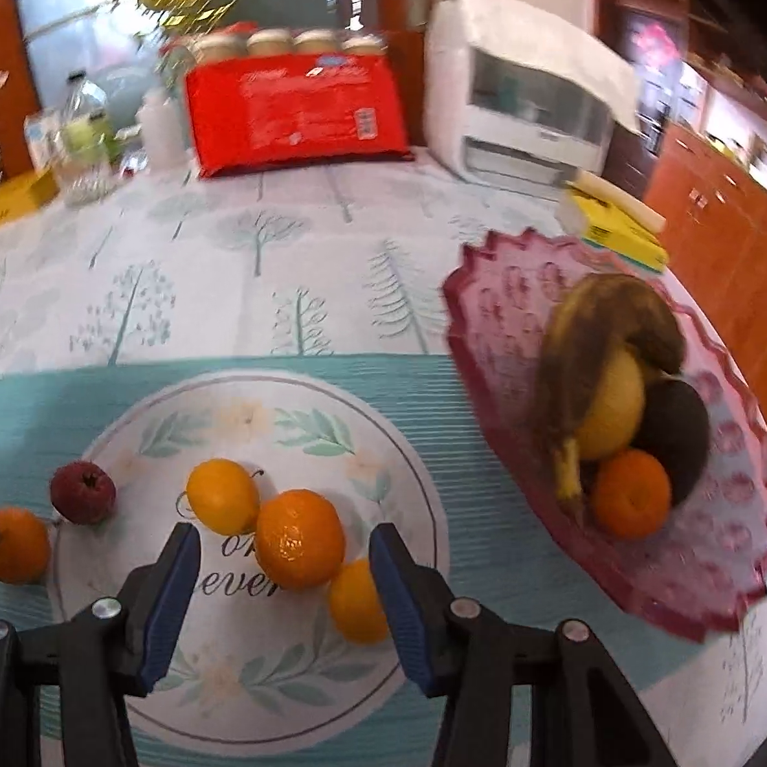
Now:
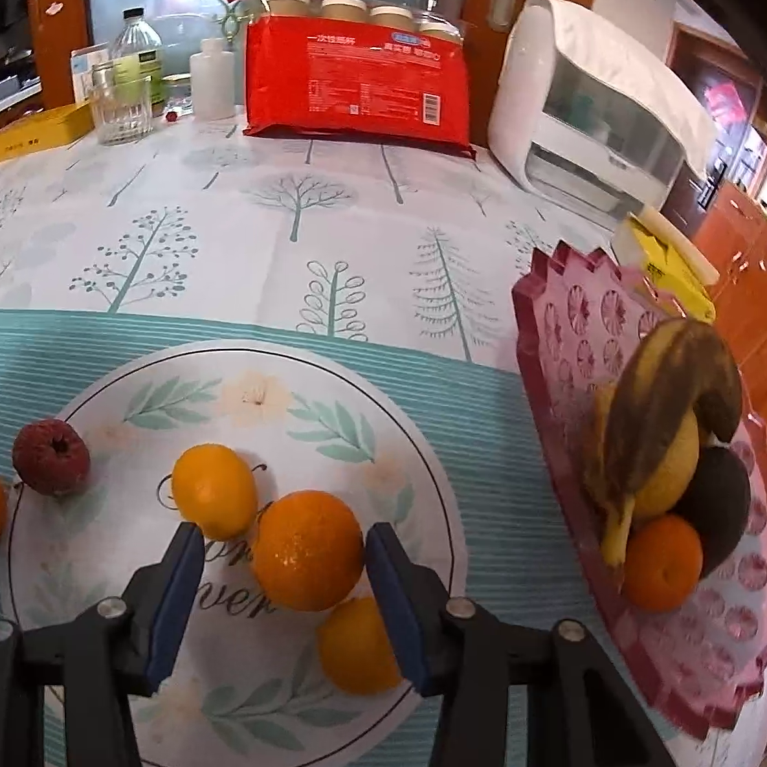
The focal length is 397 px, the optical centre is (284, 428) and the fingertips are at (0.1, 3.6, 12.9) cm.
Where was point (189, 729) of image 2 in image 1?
[231, 700]
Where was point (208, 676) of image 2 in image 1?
[240, 651]
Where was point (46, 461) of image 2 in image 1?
[80, 495]
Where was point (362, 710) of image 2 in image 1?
[379, 660]
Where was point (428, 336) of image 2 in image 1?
[387, 339]
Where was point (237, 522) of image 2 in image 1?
[246, 519]
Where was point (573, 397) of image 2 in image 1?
[525, 365]
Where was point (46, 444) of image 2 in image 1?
[78, 481]
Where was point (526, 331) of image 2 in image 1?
[456, 319]
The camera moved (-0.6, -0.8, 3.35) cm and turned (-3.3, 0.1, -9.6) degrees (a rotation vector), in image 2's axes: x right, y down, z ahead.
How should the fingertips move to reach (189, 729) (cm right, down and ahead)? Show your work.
Match in image 1: (231, 700)
Lens distortion: too large to triangulate
Depth ≈ 11.1 cm
Right of the camera ≈ -3.5 cm
Down from the camera ≈ 11.0 cm
From the fingertips = (right, down, depth) - fingertips = (-3.5, 11.0, 11.1) - (0.1, 3.6, 12.9) = (-3.6, 7.4, -1.8) cm
Would the fingertips close on that exact spot? no
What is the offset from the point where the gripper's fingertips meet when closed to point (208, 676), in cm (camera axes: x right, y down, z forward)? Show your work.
Match in image 1: (240, 651)
Lens distortion: too large to triangulate
Depth ≈ 12.3 cm
Right of the camera ≈ -2.8 cm
Down from the camera ≈ 9.1 cm
From the fingertips = (right, down, depth) - fingertips = (-2.8, 9.1, 12.3) - (0.1, 3.6, 12.9) = (-2.9, 5.5, -0.6) cm
Would the fingertips close on that exact spot? no
